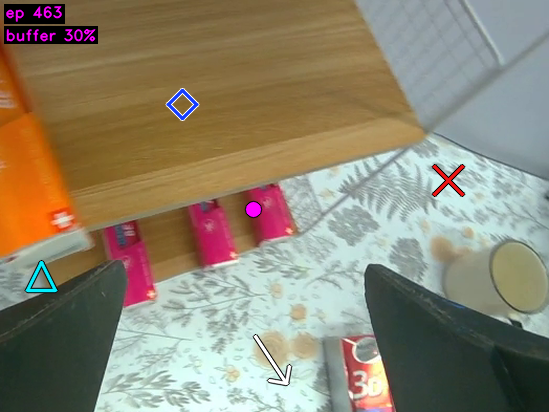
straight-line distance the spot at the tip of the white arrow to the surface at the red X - 39.0 centimetres
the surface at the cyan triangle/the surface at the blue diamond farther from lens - the surface at the cyan triangle
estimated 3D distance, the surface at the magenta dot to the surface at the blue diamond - 24.3 centimetres
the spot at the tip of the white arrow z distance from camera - 45.5 centimetres
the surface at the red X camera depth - 64.0 centimetres
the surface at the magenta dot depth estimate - 48.1 centimetres
